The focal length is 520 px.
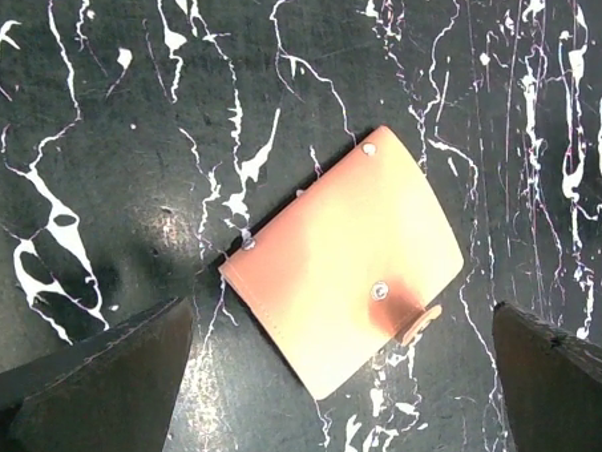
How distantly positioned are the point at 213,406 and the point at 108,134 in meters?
0.119

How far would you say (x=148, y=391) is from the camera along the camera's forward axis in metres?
0.119

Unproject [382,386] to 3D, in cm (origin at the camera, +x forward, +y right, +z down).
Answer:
(25.9, 4.1, 8.2)

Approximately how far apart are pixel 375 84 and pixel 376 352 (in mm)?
133

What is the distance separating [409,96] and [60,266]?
6.99 inches

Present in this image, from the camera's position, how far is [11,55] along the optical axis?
0.626 ft

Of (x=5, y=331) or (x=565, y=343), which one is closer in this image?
(x=565, y=343)

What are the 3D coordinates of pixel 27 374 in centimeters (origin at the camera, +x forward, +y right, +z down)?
(9.1, -4.6, 2.5)

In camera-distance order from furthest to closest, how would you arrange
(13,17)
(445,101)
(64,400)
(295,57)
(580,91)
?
(580,91)
(445,101)
(295,57)
(13,17)
(64,400)

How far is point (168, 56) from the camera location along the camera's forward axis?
21.3 cm

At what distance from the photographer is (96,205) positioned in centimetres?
20.3

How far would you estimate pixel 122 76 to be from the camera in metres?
0.206

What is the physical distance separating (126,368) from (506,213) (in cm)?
24.5

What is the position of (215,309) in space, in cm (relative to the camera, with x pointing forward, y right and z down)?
(22.3, -3.6, 3.5)

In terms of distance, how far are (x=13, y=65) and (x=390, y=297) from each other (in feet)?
0.577

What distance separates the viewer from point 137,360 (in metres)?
0.114

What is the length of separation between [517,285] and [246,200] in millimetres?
175

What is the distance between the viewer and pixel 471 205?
0.281m

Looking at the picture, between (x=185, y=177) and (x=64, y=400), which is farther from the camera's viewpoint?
(x=185, y=177)

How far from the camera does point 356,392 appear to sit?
25.3 centimetres

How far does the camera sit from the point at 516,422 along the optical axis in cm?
12.1

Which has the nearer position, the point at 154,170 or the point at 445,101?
the point at 154,170

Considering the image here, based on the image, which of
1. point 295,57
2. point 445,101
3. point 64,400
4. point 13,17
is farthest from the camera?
point 445,101
